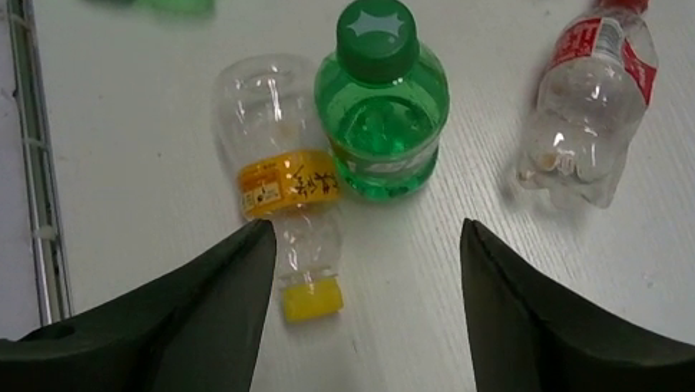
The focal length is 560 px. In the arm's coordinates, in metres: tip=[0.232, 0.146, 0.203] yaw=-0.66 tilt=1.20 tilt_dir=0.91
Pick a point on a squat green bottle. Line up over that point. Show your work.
Squat green bottle: at (378, 101)
Going straight down, the gripper lands at: (377, 302)
Gap right in the image ≈ 0.002 m
Gap up in the image ≈ 0.069 m
Image right, in the arm's axes = (cos(yaw), sin(yaw)) = (cos(-0.66), sin(-0.66)) = (0.790, -0.613)
Image up, in the arm's axes = (-sin(yaw), cos(yaw)) = (0.613, 0.790)
Move = gap right * image right + gap up * image up = 0.002 * (0.790, -0.613) + 0.069 * (0.613, 0.790) = (0.044, 0.053) m
New position = tip + move = (0.232, 0.146) + (0.044, 0.053) = (0.276, 0.199) m
Distance to move = sqrt(0.044^2 + 0.053^2) = 0.069 m
Already lined up (within 0.02 m)? 0.069 >= 0.02, so no
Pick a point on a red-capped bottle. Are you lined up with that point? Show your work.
Red-capped bottle: at (582, 106)
Going straight down, the gripper lands at: (377, 302)
Gap right in the image ≈ 0.111 m
Gap up in the image ≈ 0.097 m
Image right, in the arm's axes = (cos(yaw), sin(yaw)) = (cos(-0.66), sin(-0.66)) = (0.790, -0.613)
Image up, in the arm's axes = (-sin(yaw), cos(yaw)) = (0.613, 0.790)
Move = gap right * image right + gap up * image up = 0.111 * (0.790, -0.613) + 0.097 * (0.613, 0.790) = (0.147, 0.009) m
New position = tip + move = (0.232, 0.146) + (0.147, 0.009) = (0.379, 0.155) m
Distance to move = sqrt(0.147^2 + 0.009^2) = 0.147 m
Lined up (within 0.02 m)? 0.147 >= 0.02, so no
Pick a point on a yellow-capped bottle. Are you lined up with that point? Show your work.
Yellow-capped bottle: at (281, 186)
Going straight down, the gripper lands at: (377, 302)
Gap right in the image ≈ -0.049 m
Gap up in the image ≈ 0.054 m
Image right, in the arm's axes = (cos(yaw), sin(yaw)) = (cos(-0.66), sin(-0.66)) = (0.790, -0.613)
Image up, in the arm's axes = (-sin(yaw), cos(yaw)) = (0.613, 0.790)
Move = gap right * image right + gap up * image up = -0.049 * (0.790, -0.613) + 0.054 * (0.613, 0.790) = (-0.006, 0.073) m
New position = tip + move = (0.232, 0.146) + (-0.006, 0.073) = (0.226, 0.219) m
Distance to move = sqrt((-0.006)^2 + 0.073^2) = 0.073 m
Lined up (within 0.02 m)? 0.073 >= 0.02, so no
